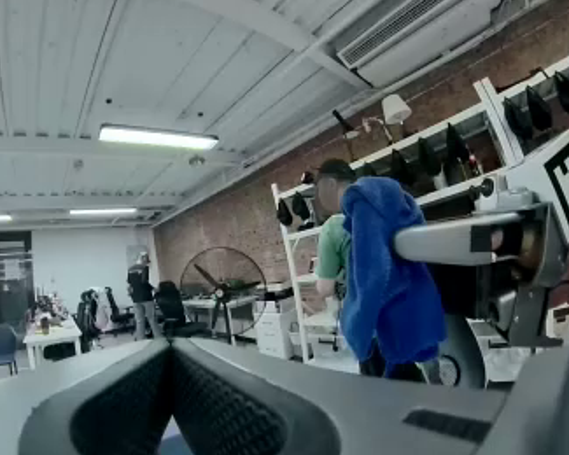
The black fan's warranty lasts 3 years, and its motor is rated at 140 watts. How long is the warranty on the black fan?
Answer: The black fan's warranty lasts 3 years.
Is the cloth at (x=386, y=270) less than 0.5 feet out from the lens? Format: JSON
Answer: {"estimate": false}
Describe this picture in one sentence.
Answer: A blue cloth hangs from a robot arm's gripper in a workshop-like office with a brick wall, white shelving, a large black fan, and people standing in the background.
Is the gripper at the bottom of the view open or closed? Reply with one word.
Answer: Closed
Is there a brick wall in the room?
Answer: Yes, there is.
